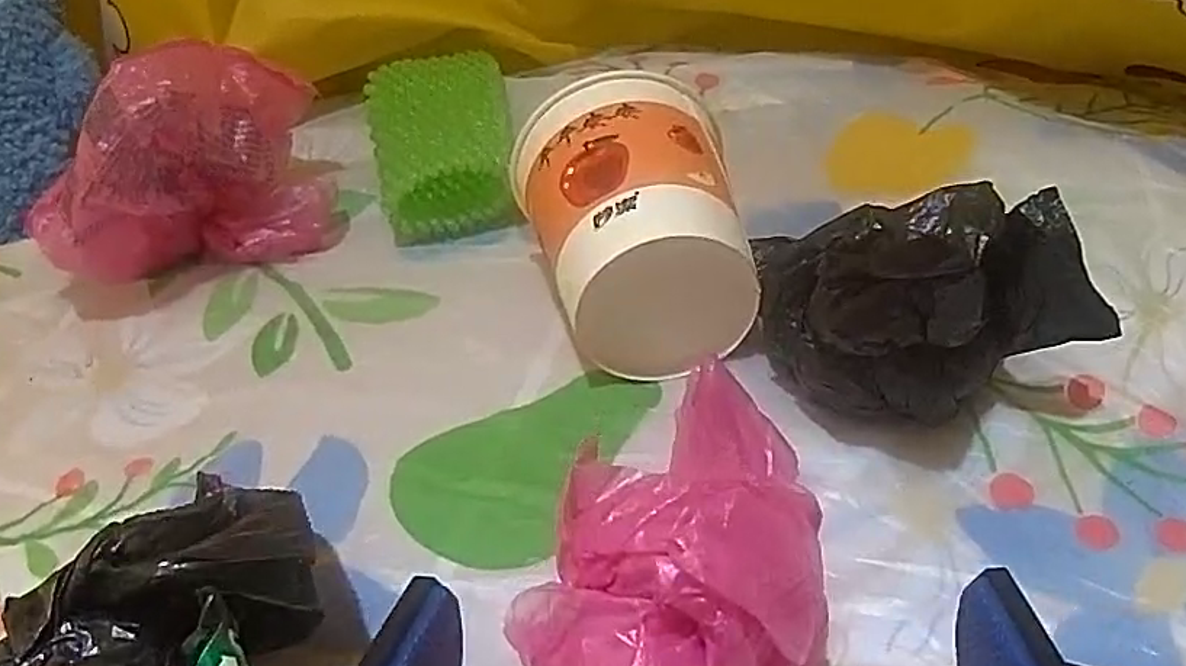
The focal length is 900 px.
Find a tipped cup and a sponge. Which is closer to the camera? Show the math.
Tipped cup: at (639, 237), depth ≈ 23.4 cm
Sponge: at (436, 157), depth ≈ 32.4 cm
Comparison: 23.4 < 32.4
Closer: tipped cup
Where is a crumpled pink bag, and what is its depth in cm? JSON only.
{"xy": [680, 643], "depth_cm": 14.5}
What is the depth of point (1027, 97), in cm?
37.5
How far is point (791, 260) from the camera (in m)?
0.245
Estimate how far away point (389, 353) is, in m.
0.280
